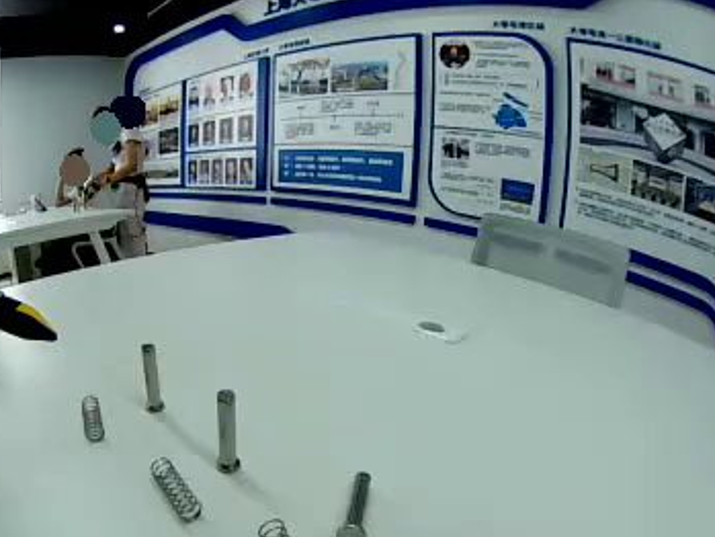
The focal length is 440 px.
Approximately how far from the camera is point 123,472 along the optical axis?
234 mm

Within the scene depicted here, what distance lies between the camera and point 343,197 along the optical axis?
9.080ft

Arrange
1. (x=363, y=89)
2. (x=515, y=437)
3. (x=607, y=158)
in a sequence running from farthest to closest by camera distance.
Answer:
(x=363, y=89), (x=607, y=158), (x=515, y=437)

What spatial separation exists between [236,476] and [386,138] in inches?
96.33

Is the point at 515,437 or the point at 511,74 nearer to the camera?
the point at 515,437

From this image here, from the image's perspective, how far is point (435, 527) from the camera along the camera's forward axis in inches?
8.96

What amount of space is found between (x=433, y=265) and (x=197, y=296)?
1.942 feet

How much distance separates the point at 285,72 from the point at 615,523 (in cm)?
315.3

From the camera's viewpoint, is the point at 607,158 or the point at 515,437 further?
the point at 607,158

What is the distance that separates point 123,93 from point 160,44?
94.0 cm

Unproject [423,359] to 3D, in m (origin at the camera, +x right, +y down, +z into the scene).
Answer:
(0.075, 0.100, 0.480)

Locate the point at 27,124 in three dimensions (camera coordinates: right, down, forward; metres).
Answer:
(-3.233, -1.765, 3.403)

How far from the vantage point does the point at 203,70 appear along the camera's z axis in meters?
3.414

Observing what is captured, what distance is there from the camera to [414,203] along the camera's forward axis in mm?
2476

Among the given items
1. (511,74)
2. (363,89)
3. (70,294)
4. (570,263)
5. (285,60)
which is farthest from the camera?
(285,60)

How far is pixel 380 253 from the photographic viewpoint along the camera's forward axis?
1.129m

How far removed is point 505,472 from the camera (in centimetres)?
28.9

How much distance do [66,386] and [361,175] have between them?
2.440 metres

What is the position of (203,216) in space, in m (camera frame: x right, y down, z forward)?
(-1.328, -0.500, 3.666)

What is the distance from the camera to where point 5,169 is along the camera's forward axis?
3.279 meters

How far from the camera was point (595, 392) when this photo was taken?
449 millimetres

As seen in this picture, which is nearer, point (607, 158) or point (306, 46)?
point (607, 158)

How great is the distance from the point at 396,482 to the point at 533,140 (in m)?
2.101
